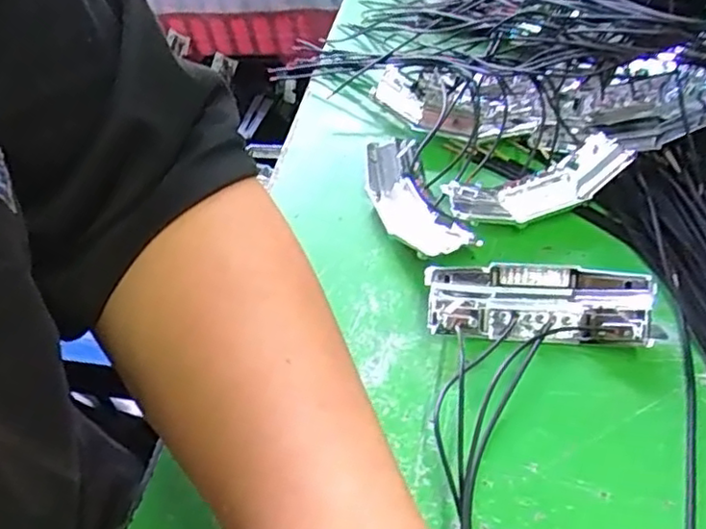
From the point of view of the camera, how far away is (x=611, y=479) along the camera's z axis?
25.7cm

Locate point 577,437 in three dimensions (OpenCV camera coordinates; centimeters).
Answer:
(9.2, 7.1, 27.0)

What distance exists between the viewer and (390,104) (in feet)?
1.390

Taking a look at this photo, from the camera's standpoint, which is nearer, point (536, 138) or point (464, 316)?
point (464, 316)

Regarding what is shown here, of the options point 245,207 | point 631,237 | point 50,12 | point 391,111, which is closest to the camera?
point 50,12

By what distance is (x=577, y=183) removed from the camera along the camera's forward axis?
35.6 cm

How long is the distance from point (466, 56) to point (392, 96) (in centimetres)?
5.3

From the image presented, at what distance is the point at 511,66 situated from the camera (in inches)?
15.07

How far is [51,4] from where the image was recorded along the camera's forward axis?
18.5cm

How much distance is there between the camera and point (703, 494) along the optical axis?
0.249 meters

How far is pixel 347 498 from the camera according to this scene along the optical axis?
164 mm

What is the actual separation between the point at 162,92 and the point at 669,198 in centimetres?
25.8

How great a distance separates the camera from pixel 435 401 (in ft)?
0.943

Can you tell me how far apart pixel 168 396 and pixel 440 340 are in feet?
0.465

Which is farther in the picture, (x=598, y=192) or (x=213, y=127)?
(x=598, y=192)

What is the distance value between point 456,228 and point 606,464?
0.134 meters

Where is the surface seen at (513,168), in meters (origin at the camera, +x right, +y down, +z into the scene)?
(0.095, -0.057, 0.389)

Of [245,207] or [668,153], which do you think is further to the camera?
[668,153]

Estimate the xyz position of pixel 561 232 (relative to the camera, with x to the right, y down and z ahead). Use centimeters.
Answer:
(11.1, -1.7, 35.0)

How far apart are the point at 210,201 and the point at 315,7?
27.02 inches

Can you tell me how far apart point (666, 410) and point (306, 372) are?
0.167 meters

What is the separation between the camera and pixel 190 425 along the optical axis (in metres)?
0.198

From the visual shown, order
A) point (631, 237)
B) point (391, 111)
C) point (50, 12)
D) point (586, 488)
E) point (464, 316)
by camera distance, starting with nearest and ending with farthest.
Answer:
point (50, 12) < point (586, 488) < point (464, 316) < point (631, 237) < point (391, 111)
